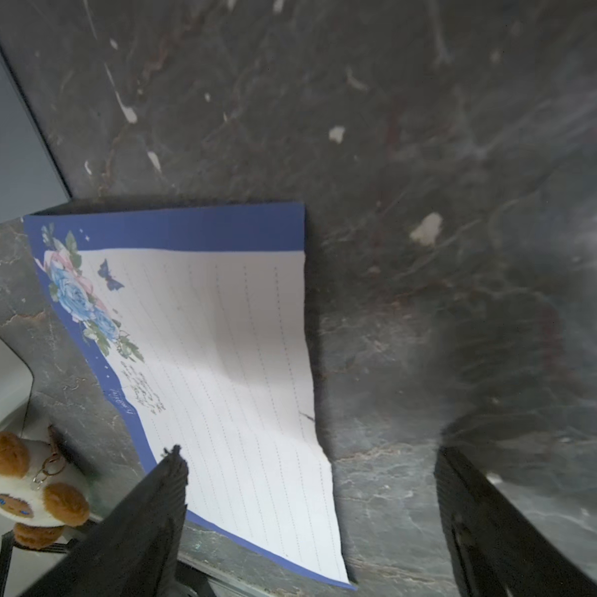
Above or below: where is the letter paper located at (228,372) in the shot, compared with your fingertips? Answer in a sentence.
In the shot, the letter paper located at (228,372) is above the fingertips.

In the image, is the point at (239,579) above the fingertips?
No.

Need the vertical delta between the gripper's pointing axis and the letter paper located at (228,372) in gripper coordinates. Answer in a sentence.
In the eye-in-hand camera, the up/down gap between the gripper's aim and the letter paper located at (228,372) is 0.7 centimetres up.

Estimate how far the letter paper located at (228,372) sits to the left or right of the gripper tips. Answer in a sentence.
For the fingers to line up with the letter paper located at (228,372), the hand should shift 3.0 centimetres left.

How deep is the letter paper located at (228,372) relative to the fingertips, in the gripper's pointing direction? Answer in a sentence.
Counting only the direction the gripper points, the letter paper located at (228,372) is ahead of the jaw tips by 3.3 centimetres.

